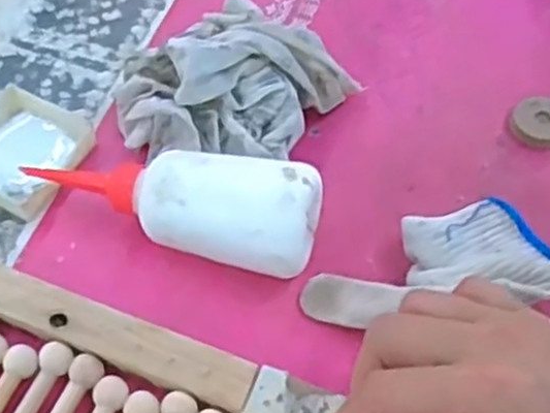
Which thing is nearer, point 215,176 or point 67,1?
point 215,176

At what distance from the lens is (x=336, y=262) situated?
1.483ft

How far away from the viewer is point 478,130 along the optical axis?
1.682 ft

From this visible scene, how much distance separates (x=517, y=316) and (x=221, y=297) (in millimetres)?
176

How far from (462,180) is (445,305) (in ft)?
0.577

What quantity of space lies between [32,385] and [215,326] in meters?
0.107

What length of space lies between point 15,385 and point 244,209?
6.13 inches

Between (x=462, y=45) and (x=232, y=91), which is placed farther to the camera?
(x=462, y=45)

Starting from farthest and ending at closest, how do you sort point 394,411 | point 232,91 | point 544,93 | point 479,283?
1. point 544,93
2. point 232,91
3. point 479,283
4. point 394,411

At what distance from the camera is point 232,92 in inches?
18.70

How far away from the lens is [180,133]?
18.98 inches

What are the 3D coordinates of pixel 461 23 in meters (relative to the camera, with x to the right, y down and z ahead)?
(0.128, -0.126, 0.562)

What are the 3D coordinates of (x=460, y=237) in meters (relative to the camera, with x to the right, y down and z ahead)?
(0.099, 0.017, 0.427)

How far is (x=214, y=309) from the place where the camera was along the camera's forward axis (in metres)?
0.441

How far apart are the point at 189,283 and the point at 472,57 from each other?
0.251 metres

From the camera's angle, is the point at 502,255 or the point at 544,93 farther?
the point at 544,93

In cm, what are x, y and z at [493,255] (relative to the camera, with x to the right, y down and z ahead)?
(11.4, 2.6, 41.7)

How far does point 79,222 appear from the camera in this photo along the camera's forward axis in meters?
0.465

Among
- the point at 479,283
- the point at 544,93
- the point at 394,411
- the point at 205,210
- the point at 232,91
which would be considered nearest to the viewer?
the point at 394,411

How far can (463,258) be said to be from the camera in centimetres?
41.8

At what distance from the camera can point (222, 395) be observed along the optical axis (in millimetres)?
393

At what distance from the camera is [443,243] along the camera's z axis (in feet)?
1.395

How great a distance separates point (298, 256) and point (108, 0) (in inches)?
10.88
